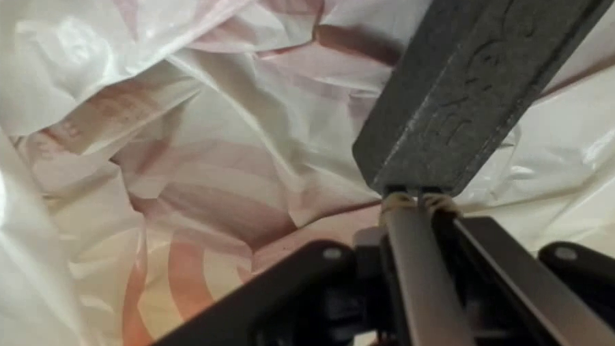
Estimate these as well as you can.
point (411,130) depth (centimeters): 19
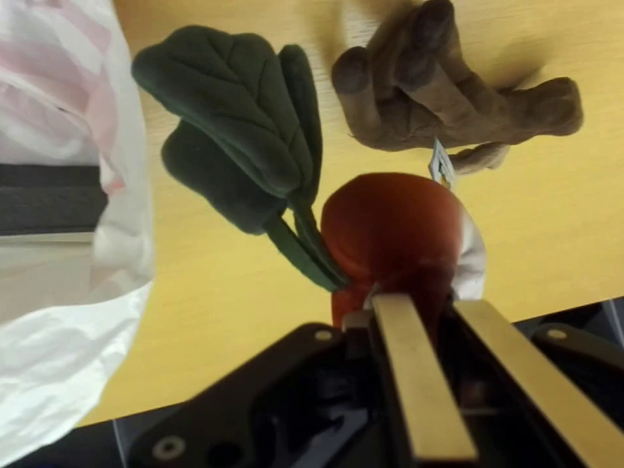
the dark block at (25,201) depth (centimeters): 39
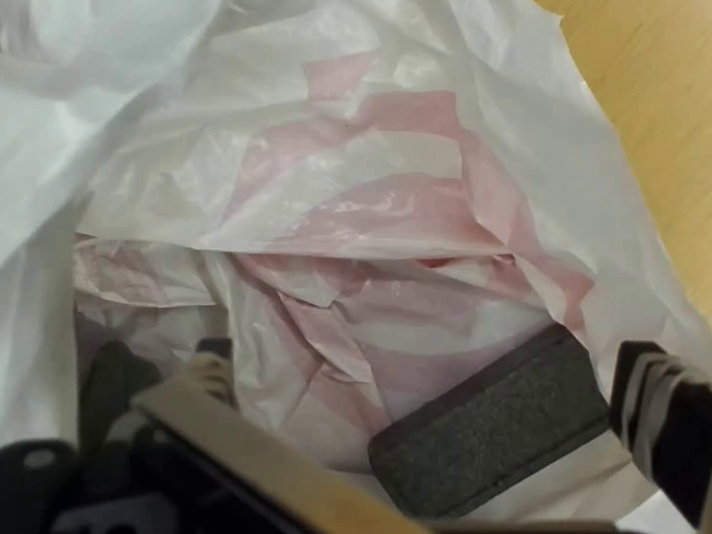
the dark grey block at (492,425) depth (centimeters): 37
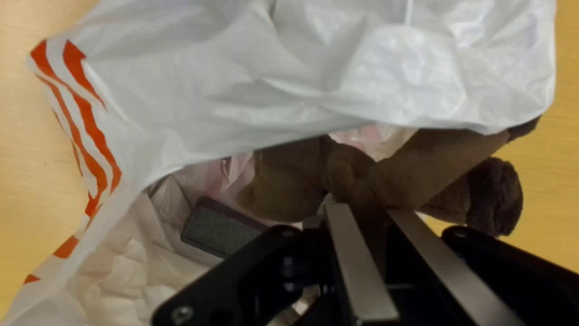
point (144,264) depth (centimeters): 38
